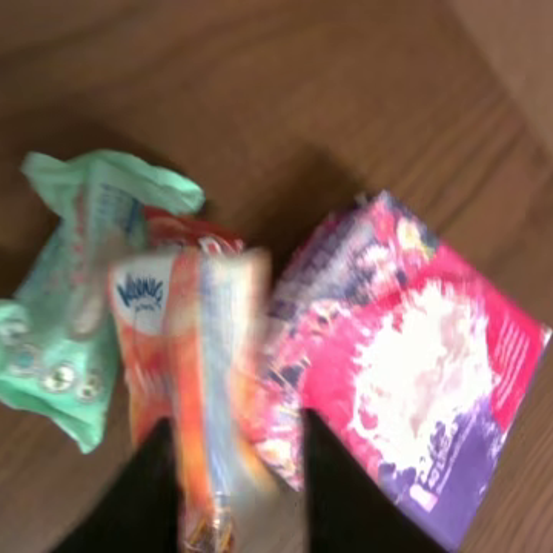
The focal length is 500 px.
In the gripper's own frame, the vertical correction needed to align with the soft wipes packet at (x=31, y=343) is 3 cm down.
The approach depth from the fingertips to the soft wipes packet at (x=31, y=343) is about 9 cm.
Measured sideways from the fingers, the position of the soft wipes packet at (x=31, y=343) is 7 cm to the left.
